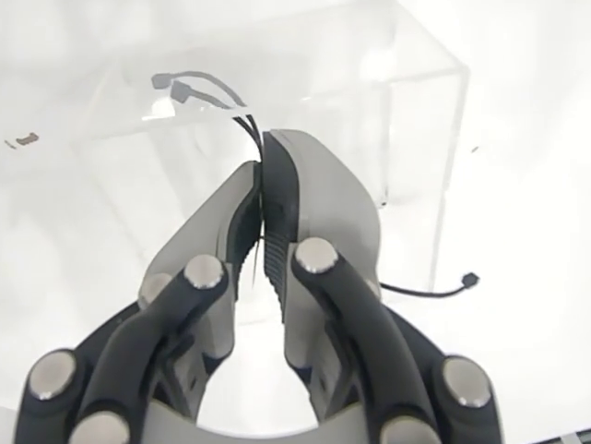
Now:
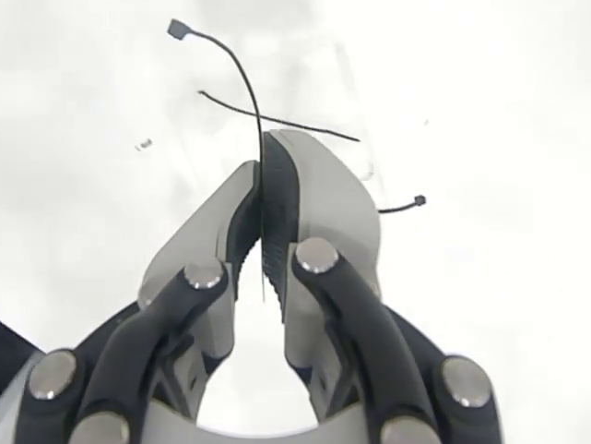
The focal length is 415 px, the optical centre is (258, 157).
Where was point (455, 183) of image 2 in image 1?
[474, 215]
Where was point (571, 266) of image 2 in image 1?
[546, 288]
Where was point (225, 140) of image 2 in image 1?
[179, 148]
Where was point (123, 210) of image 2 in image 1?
out of view
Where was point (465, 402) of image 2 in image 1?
on the gripper
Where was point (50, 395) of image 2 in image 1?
on the gripper
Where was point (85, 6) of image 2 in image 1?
out of view
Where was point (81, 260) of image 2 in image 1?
out of view
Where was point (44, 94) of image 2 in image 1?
out of view
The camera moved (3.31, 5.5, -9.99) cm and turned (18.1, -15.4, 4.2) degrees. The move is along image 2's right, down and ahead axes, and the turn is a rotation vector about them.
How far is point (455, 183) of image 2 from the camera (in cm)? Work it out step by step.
Match in image 1: (474, 215)
Lens distortion: small
Without the rotation = (474, 215) rotated by (-18.1, 15.4, -4.2) degrees = (693, 365)
Shift in x = 693 - 455 = 238 px
Pixels from centre = 693 - 258 = 435 px
Depth = (focal length * move right - pixels from centre * move ahead) / shift = (415 * 3.31 - 435 * (-9.99)) / 238 = (1373.65 - (-4345.65)) / 238 = 5719.3 / 238 = 24.0 cm
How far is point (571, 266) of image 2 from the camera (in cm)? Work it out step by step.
Match in image 1: (546, 288)
Lens distortion: small
Without the rotation = (546, 288) rotated by (-18.1, 15.4, -4.2) degrees = (871, 492)
Shift in x = 871 - 571 = 300 px
Pixels from centre = 871 - 258 = 613 px
Depth = (focal length * move right - pixels from centre * move ahead) / shift = (415 * 3.31 - 613 * (-9.99)) / 300 = (1373.65 - (-6123.87)) / 300 = 7497.52 / 300 = 25.0 cm
